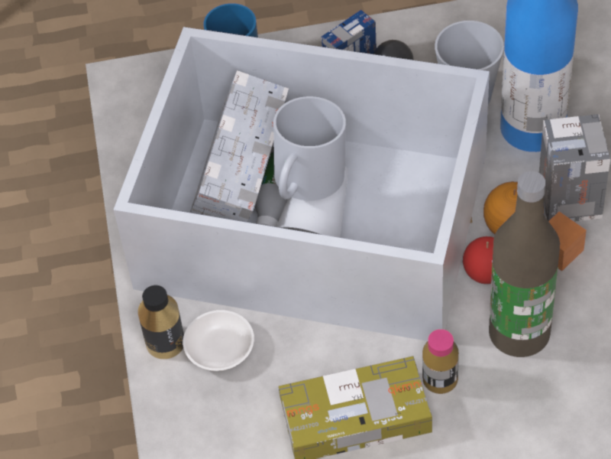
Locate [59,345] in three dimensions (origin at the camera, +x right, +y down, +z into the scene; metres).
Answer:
(-0.418, 0.197, 2.901)

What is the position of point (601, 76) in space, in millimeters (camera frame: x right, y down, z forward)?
(406, -210, 2337)

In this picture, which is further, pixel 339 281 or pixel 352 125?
pixel 352 125

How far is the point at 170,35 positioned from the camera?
130.21 inches

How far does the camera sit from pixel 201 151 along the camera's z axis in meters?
2.295

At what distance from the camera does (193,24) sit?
332.0cm

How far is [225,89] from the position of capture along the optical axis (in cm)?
226.4

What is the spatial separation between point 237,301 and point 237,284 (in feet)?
0.128

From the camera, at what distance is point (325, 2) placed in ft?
10.941

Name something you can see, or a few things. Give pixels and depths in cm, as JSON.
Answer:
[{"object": "mug", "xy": [309, 163], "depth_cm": 205.3}, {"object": "bottle", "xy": [440, 362], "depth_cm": 200.4}]

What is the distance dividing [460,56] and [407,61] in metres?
0.188

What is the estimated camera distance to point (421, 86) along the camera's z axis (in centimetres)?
216.2

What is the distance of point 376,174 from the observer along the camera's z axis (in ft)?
7.400

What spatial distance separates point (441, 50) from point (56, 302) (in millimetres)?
984

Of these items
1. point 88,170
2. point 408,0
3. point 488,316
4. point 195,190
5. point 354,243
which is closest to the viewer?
point 354,243

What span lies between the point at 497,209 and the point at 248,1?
4.367ft

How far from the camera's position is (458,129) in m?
2.214

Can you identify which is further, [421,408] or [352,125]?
[352,125]
